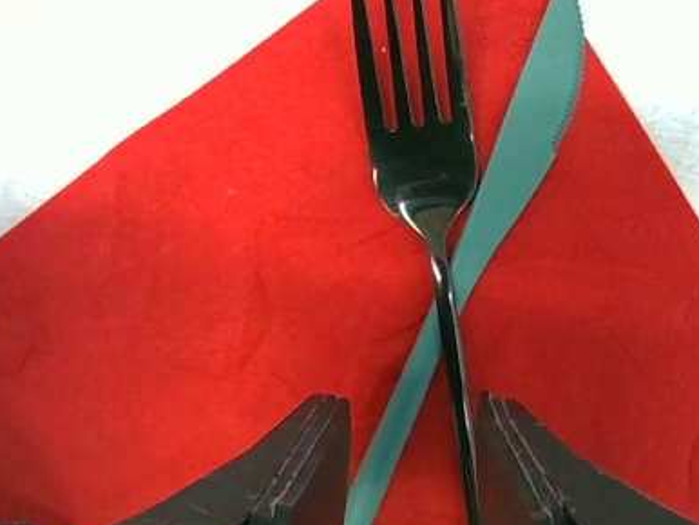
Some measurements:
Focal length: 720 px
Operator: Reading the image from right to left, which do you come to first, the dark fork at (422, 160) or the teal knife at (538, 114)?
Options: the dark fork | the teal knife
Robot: the teal knife
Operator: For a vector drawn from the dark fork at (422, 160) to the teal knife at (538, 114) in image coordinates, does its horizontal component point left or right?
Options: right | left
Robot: right
